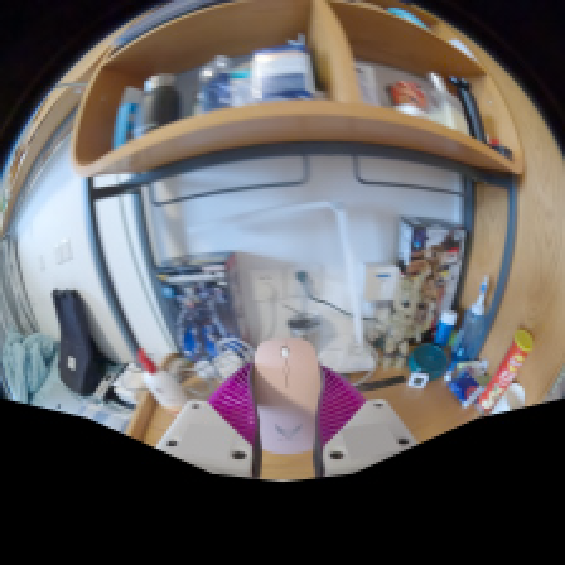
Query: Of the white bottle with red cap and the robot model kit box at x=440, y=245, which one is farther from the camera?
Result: The robot model kit box
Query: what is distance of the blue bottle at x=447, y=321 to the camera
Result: 482 mm
